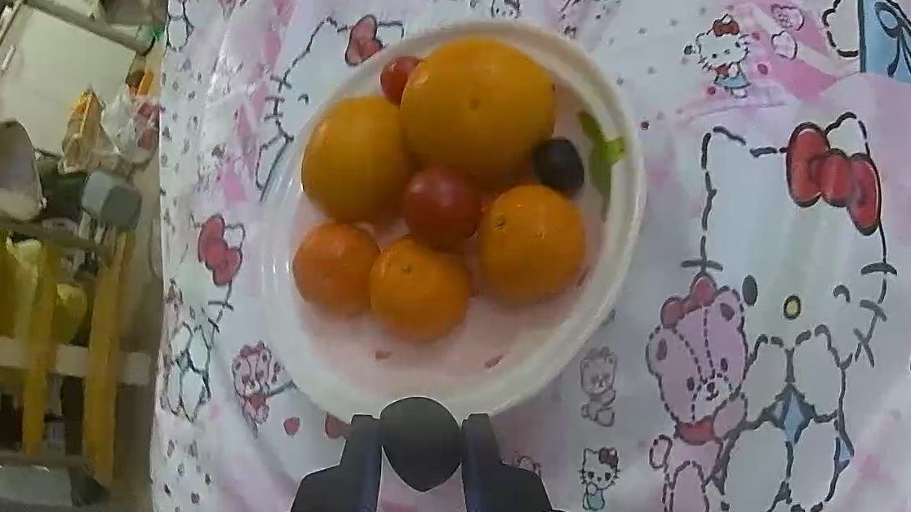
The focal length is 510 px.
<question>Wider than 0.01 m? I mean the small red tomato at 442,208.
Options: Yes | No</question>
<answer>Yes</answer>
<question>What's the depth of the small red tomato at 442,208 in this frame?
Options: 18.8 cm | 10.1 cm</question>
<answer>18.8 cm</answer>
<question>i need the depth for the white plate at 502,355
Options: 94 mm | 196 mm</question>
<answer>196 mm</answer>
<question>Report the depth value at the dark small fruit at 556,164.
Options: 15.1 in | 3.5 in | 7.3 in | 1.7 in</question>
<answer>7.3 in</answer>
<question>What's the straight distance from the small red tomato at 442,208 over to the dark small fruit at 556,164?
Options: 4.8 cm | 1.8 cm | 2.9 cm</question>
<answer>4.8 cm</answer>
